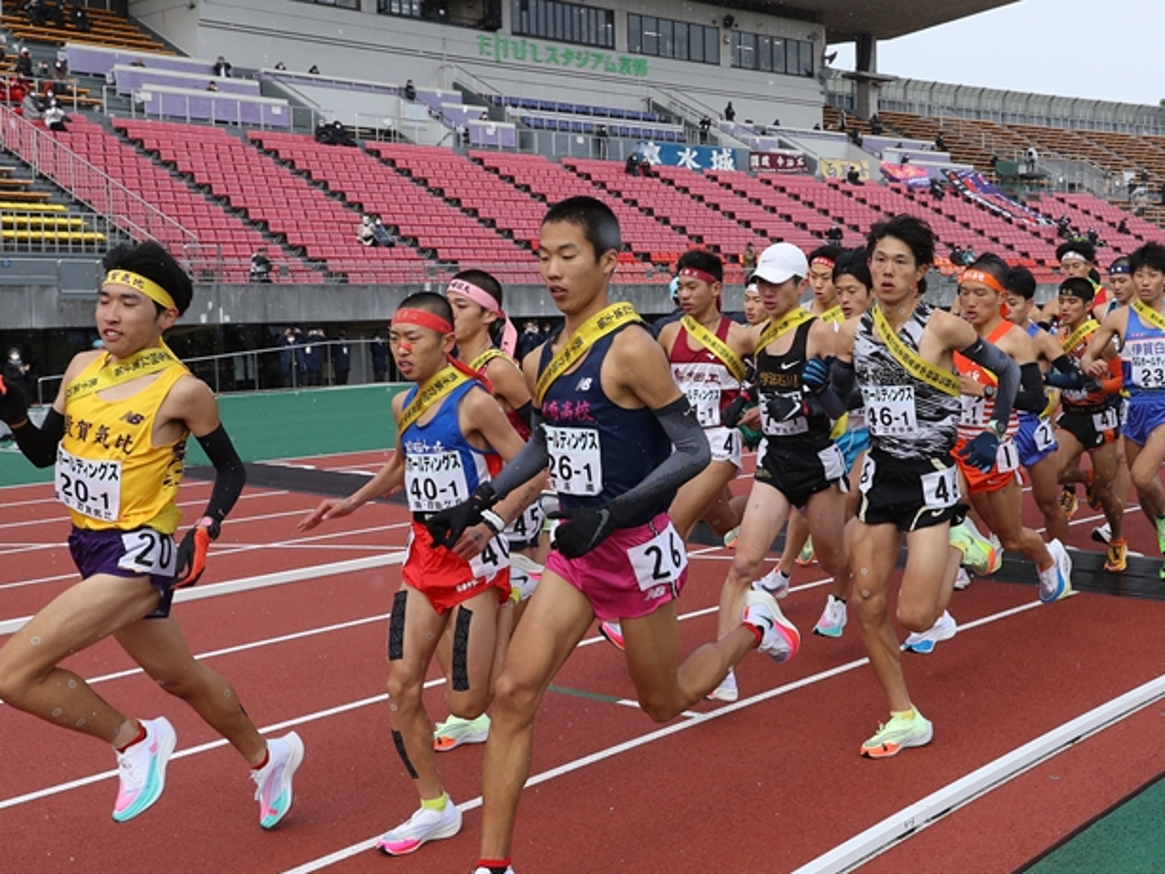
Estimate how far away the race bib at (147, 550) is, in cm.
500.0
